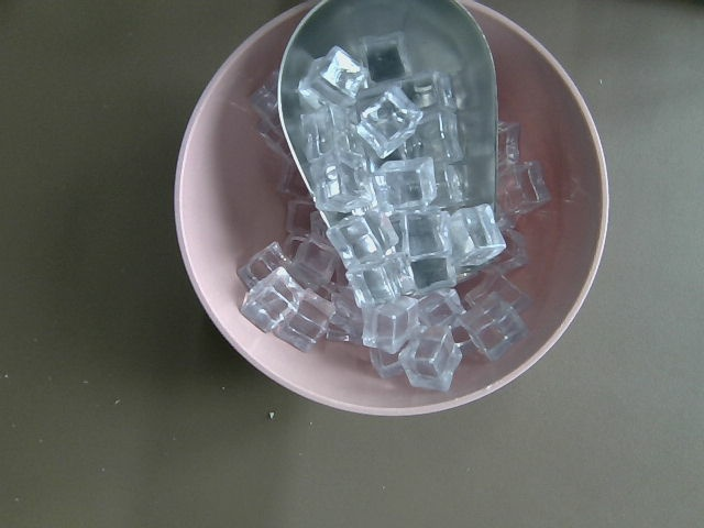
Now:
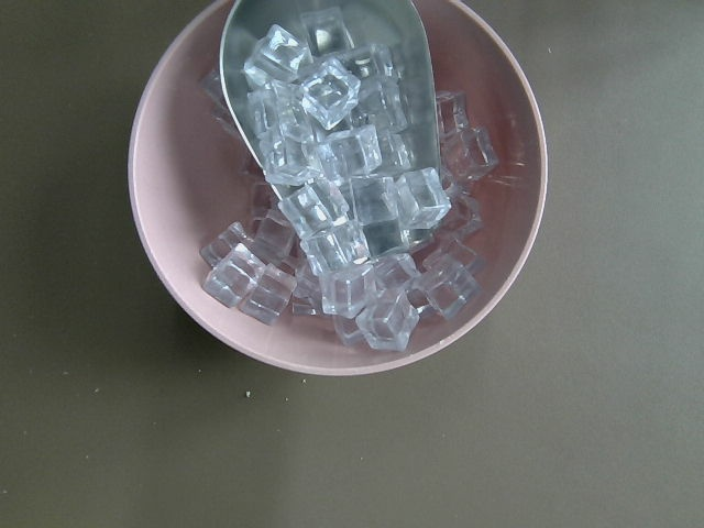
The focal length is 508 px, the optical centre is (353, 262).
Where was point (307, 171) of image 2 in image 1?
[358, 200]
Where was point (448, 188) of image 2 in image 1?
[497, 223]
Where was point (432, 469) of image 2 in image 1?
[456, 503]
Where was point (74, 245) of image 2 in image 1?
[102, 251]
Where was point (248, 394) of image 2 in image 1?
[271, 415]
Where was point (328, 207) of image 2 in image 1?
[378, 238]
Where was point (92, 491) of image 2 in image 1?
[106, 504]
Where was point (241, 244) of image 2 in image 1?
[281, 268]
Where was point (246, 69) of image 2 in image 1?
[301, 90]
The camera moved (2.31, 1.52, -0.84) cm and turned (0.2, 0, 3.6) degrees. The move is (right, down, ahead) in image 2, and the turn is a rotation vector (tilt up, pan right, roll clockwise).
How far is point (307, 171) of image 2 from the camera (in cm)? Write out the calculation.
Match in image 1: (358, 200)
Lens distortion: small
Without the rotation = (358, 200) rotated by (-0.2, 0, -3.6) degrees = (354, 202)
Parallax in x = 354 - 307 = 47 px
Pixels from centre = 354 - 353 = 1 px
Depth = (focal length * move right - pixels from centre * move ahead) / parallax = (508 * 2.31 - 1 * (-0.84)) / 47 = (1173.48 - (-0.84)) / 47 = 1174.32 / 47 = 25.0 cm
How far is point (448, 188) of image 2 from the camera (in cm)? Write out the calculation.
Match in image 1: (497, 223)
Lens distortion: small
Without the rotation = (497, 223) rotated by (-0.2, 0, -3.6) degrees = (494, 216)
Parallax in x = 494 - 448 = 46 px
Pixels from centre = 494 - 353 = 141 px
Depth = (focal length * move right - pixels from centre * move ahead) / parallax = (508 * 2.31 - 141 * (-0.84)) / 46 = (1173.48 - (-118.44)) / 46 = 1291.92 / 46 = 28.1 cm
